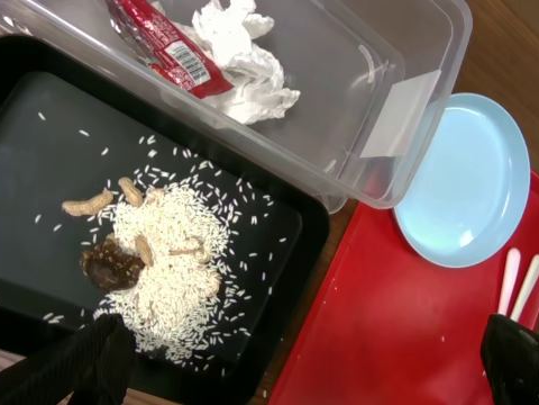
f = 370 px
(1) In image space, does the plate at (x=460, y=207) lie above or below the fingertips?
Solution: above
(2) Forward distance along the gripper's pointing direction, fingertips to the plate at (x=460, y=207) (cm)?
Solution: 30.5
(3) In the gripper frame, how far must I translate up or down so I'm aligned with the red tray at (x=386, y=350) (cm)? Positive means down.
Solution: +23.6
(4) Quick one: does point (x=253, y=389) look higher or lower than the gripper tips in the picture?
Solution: lower
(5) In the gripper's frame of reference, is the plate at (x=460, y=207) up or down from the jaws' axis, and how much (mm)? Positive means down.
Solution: +116
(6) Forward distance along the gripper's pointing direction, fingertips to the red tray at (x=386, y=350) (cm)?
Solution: 20.7
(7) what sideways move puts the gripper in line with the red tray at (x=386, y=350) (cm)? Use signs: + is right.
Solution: +8.3
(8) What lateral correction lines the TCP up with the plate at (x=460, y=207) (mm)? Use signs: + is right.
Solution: +176
